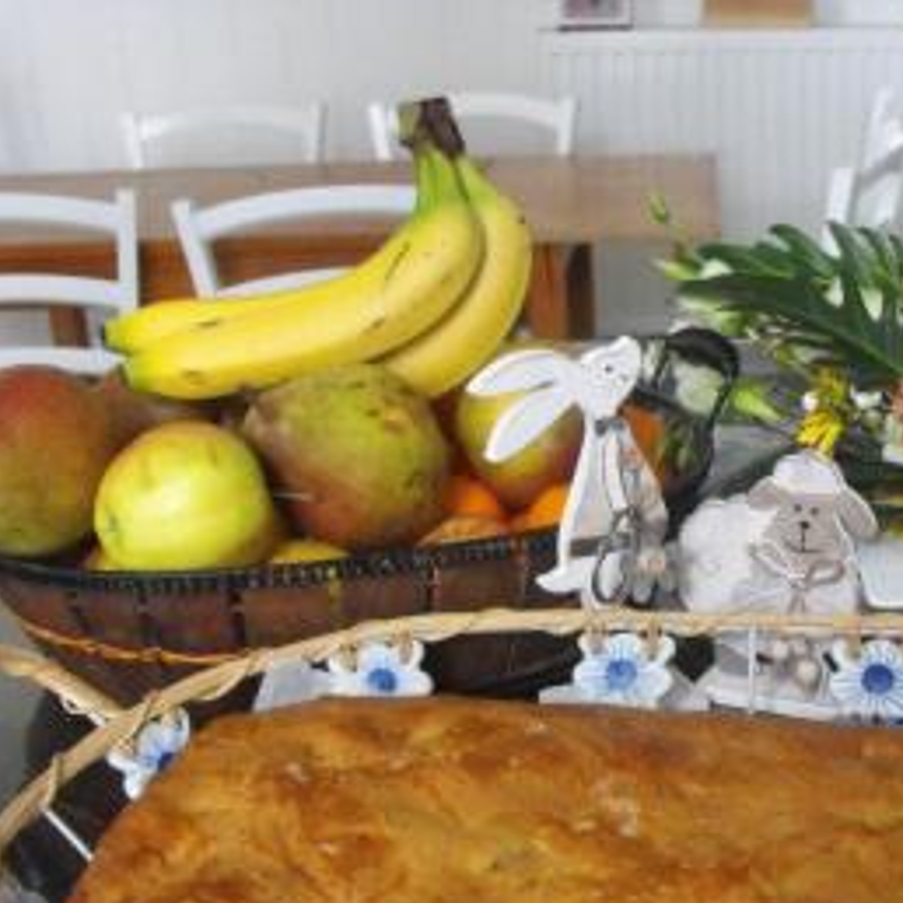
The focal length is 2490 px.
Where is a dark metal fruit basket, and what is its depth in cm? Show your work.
Position in the image: (337, 589)
Edges: (50, 652), (701, 484)
Size in pixels = √((701 − 50)² + (652 − 484)²) = 672 px
Physical size ≈ 24.8 cm
Depth = focal length × physical size ÷ size in pixels = 2490 × 24.8 ÷ 672 = 91.9 cm
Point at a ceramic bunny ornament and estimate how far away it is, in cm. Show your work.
Position in the image: (600, 474)
Edges: (547, 351), (635, 600)
Size in pixels = √((635 − 547)² + (600 − 351)²) = 264 px
Physical size ≈ 9.7 cm
Depth = focal length × physical size ÷ size in pixels = 2490 × 9.7 ÷ 264 = 91.5 cm
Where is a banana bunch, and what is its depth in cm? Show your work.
Position in the image: (358, 306)
Edges: (127, 379), (530, 246)
Size in pixels = √((530 − 127)² + (379 − 246)²) = 424 px
Physical size ≈ 17.2 cm
Depth = focal length × physical size ÷ size in pixels = 2490 × 17.2 ÷ 424 = 101.0 cm
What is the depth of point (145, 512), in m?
0.91
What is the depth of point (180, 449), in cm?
91.9
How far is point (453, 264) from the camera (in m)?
1.02
